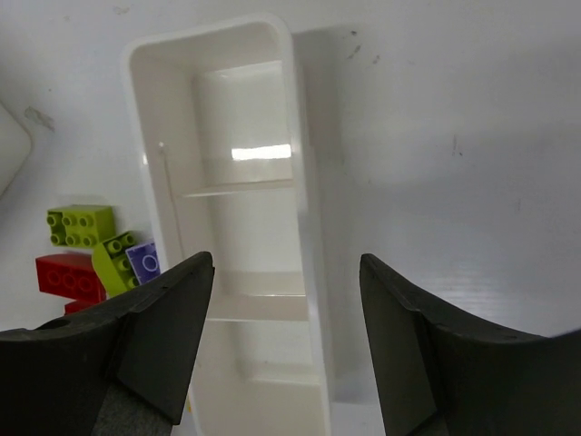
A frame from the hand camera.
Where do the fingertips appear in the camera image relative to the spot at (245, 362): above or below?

above

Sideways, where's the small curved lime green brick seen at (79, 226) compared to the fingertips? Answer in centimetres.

left: 17 centimetres

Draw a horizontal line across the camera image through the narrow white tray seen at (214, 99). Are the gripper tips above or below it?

below

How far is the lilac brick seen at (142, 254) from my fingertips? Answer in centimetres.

~17 centimetres

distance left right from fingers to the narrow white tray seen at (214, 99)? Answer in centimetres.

left: 5 centimetres

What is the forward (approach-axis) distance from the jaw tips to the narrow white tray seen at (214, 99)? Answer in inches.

~5 inches

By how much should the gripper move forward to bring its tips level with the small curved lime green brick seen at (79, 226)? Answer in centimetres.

~9 centimetres

